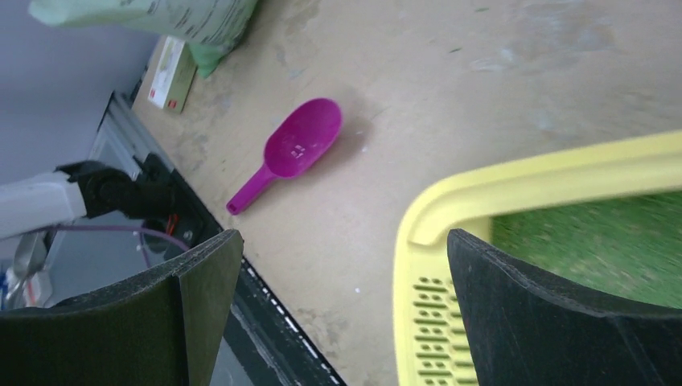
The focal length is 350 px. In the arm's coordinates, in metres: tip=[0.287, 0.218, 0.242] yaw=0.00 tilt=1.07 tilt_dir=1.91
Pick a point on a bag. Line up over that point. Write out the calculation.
Bag: pixel (204, 22)
Spot straight below the gripper: (435, 230)
Error right in the picture ≈ -0.297 m
Error up in the picture ≈ 0.264 m
Picture right, in the arm's axes = (cos(yaw), sin(yaw)) = (cos(0.00), sin(0.00)) = (1.000, 0.000)
Picture up, in the arm's axes = (-sin(yaw), cos(yaw)) = (0.000, 1.000)
Move = error right × picture right + error up × picture up = -0.297 × (1.000, 0.000) + 0.264 × (0.000, 1.000) = (-0.297, 0.264) m
Target = tip + move = (0.287, 0.218) + (-0.297, 0.264) = (-0.010, 0.482) m
Distance to move = √((-0.297)² + 0.264²) = 0.397 m
Already lined up (within 0.02 m)? 0.397 ≥ 0.02, so no
